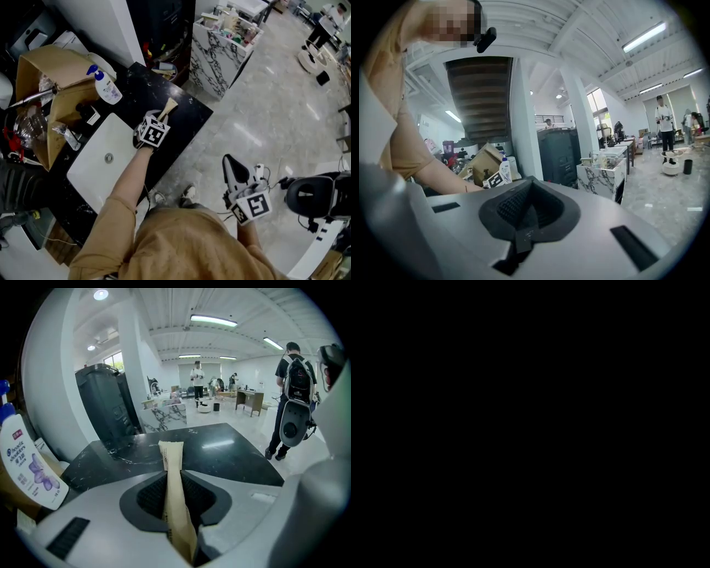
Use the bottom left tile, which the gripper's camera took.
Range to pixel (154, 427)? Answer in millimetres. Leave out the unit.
877
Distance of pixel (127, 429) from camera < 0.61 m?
No
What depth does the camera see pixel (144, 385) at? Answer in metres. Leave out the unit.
1.010
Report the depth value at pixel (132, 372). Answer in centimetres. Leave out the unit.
91.0
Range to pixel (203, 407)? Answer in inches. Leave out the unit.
113.1
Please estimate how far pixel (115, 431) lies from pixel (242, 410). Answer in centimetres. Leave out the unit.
377.8
